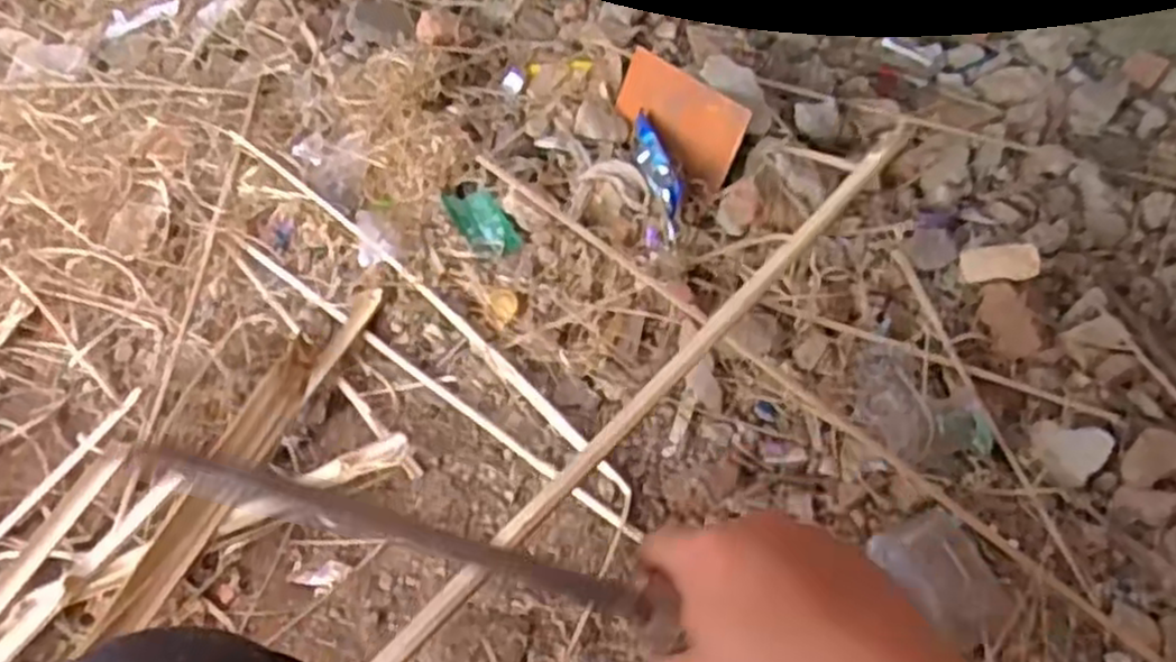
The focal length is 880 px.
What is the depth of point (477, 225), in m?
1.058
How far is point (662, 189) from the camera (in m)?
1.037
